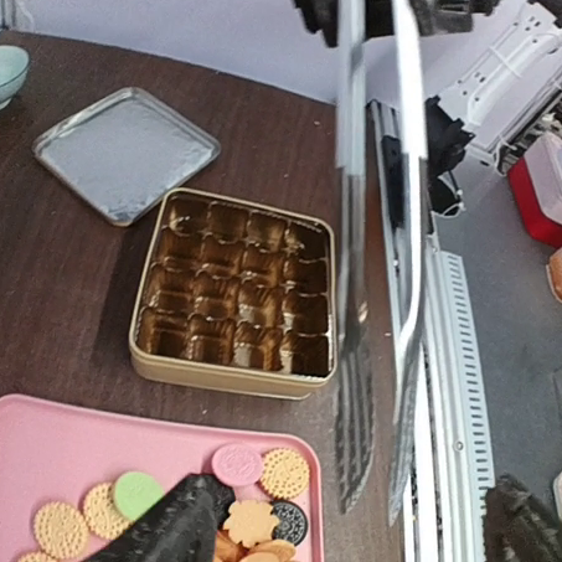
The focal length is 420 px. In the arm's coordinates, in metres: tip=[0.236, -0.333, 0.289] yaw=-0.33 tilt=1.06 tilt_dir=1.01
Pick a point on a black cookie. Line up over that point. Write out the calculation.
Black cookie: at (293, 526)
Going straight down, the gripper lands at: (227, 516)
Gap right in the picture ≈ 0.058 m
Gap up in the picture ≈ -0.003 m
Picture right, in the arm's axes = (cos(yaw), sin(yaw)) = (cos(-0.33), sin(-0.33)) = (0.946, -0.324)
Picture up, in the arm's axes = (-sin(yaw), cos(yaw)) = (0.324, 0.946)
Move = gap right × picture right + gap up × picture up = 0.058 × (0.946, -0.324) + (-0.003) × (0.324, 0.946) = (0.054, -0.022) m
Goal = tip + move = (0.236, -0.333) + (0.054, -0.022) = (0.290, -0.355) m
Distance to move = √(0.054² + (-0.022)²) = 0.058 m
Already lined up (within 0.02 m)? 0.058 ≥ 0.02, so no
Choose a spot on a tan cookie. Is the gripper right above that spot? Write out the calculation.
Tan cookie: at (58, 525)
Going straight down, the gripper lands at: (227, 516)
Gap right in the picture ≈ -0.136 m
Gap up in the picture ≈ -0.034 m
Picture right, in the arm's axes = (cos(yaw), sin(yaw)) = (cos(-0.33), sin(-0.33)) = (0.946, -0.324)
Picture up, in the arm's axes = (-sin(yaw), cos(yaw)) = (0.324, 0.946)
Move = gap right × picture right + gap up × picture up = -0.136 × (0.946, -0.324) + (-0.034) × (0.324, 0.946) = (-0.140, 0.012) m
Goal = tip + move = (0.236, -0.333) + (-0.140, 0.012) = (0.096, -0.321) m
Distance to move = √((-0.140)² + 0.012²) = 0.141 m
Lined up (within 0.02 m)? 0.141 ≥ 0.02, so no
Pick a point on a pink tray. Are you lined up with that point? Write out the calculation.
Pink tray: at (42, 452)
Going straight down, the gripper lands at: (227, 516)
Gap right in the picture ≈ -0.164 m
Gap up in the picture ≈ 0.023 m
Picture right, in the arm's axes = (cos(yaw), sin(yaw)) = (cos(-0.33), sin(-0.33)) = (0.946, -0.324)
Picture up, in the arm's axes = (-sin(yaw), cos(yaw)) = (0.324, 0.946)
Move = gap right × picture right + gap up × picture up = -0.164 × (0.946, -0.324) + 0.023 × (0.324, 0.946) = (-0.148, 0.075) m
Goal = tip + move = (0.236, -0.333) + (-0.148, 0.075) = (0.088, -0.258) m
Distance to move = √((-0.148)² + 0.075²) = 0.166 m
Lined up (within 0.02 m)? 0.166 ≥ 0.02, so no
